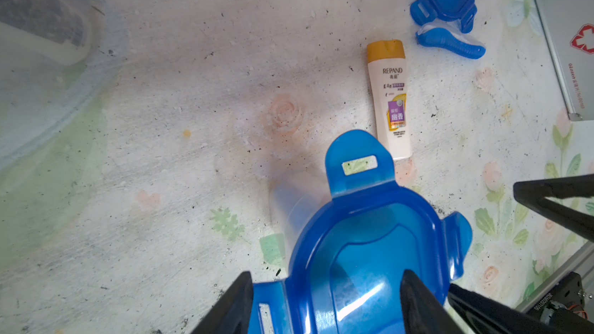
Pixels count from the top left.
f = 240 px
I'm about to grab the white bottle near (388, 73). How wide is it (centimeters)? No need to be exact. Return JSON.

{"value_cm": 3}

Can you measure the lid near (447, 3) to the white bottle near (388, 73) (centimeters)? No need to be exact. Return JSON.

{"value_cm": 13}

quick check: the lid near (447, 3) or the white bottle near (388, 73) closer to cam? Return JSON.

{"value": "white bottle"}

